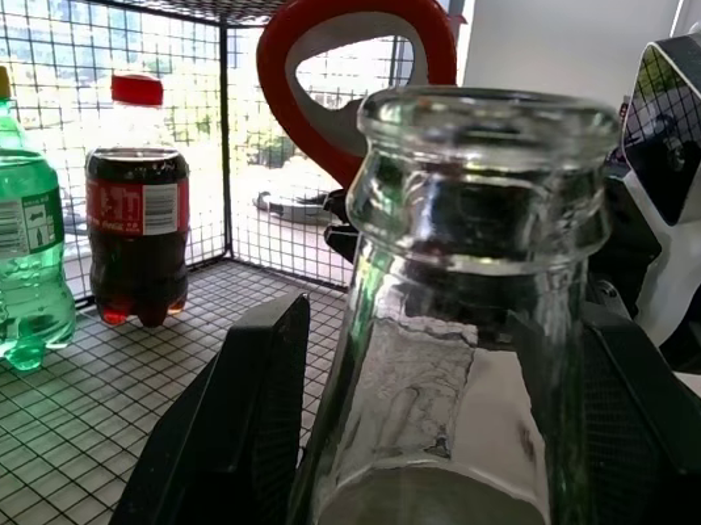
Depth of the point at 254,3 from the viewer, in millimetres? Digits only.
331
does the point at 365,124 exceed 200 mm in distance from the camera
No.
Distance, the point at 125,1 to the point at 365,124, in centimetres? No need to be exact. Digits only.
37
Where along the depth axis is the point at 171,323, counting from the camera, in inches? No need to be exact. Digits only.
15
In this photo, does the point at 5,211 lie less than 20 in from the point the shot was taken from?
Yes.
